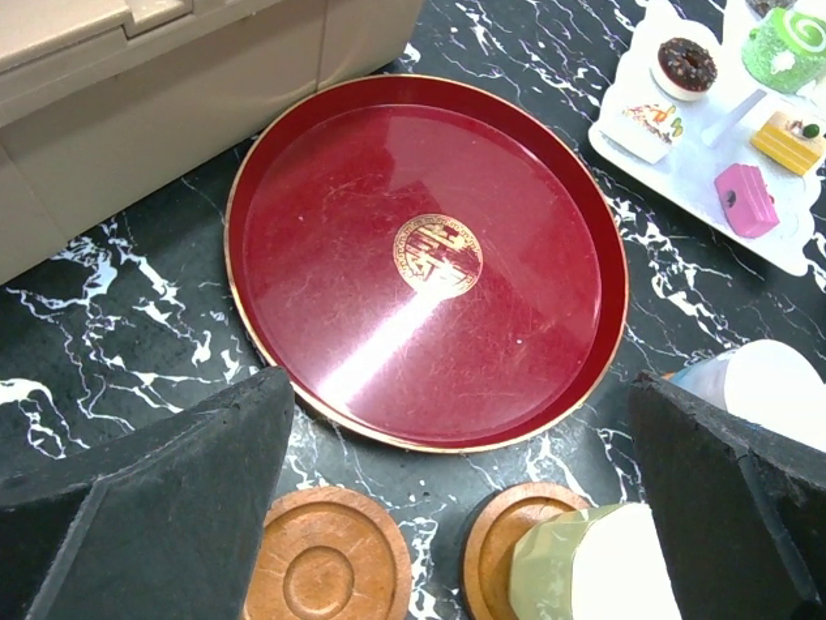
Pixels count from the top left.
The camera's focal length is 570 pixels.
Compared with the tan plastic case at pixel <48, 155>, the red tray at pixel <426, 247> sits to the right in the photo.
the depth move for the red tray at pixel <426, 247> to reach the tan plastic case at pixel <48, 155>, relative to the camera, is closer
